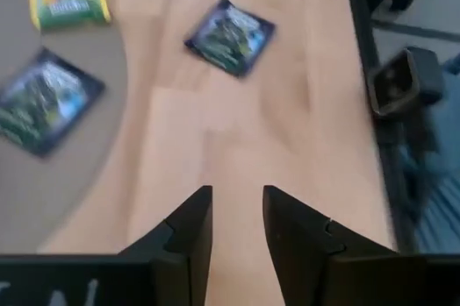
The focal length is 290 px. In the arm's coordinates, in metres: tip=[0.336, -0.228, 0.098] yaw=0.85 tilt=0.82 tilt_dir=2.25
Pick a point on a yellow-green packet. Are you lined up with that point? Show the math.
Yellow-green packet: at (63, 8)
Going straight down, the gripper lands at: (203, 240)
Gap right in the image ≈ -0.130 m
Gap up in the image ≈ 0.193 m
Image right, in the arm's axes = (cos(yaw), sin(yaw)) = (cos(0.85), sin(0.85)) = (0.660, 0.751)
Image up, in the arm's axes = (-sin(yaw), cos(yaw)) = (-0.751, 0.660)
Move = gap right * image right + gap up * image up = -0.130 * (0.660, 0.751) + 0.193 * (-0.751, 0.660) = (-0.231, 0.030) m
New position = tip + move = (0.336, -0.228) + (-0.231, 0.030) = (0.105, -0.198) m
Length of the move = sqrt((-0.231)^2 + 0.030^2) = 0.233 m
Lined up (within 0.02 m)? 0.233 >= 0.02, so no
